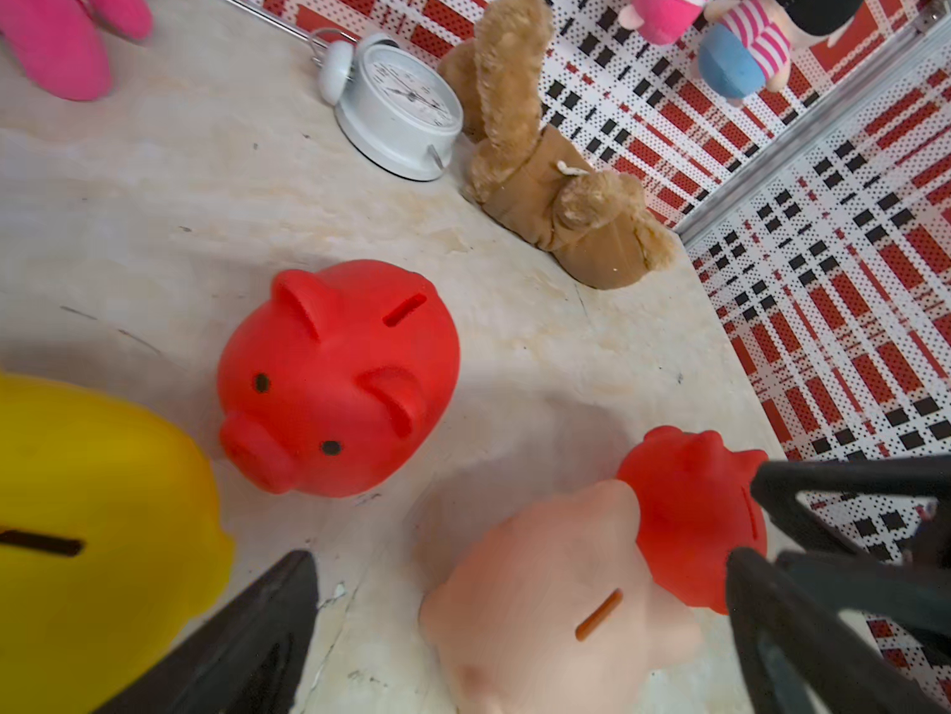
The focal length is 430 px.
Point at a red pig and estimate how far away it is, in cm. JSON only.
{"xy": [341, 362], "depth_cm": 17.6}
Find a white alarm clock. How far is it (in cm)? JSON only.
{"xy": [395, 104], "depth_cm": 36.8}
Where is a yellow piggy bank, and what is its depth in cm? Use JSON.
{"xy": [67, 544], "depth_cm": 11.7}
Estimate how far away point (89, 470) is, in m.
0.125
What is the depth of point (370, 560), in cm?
23.4
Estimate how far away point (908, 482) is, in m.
0.141
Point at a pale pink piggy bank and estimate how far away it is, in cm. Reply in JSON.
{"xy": [551, 623], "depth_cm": 18.1}
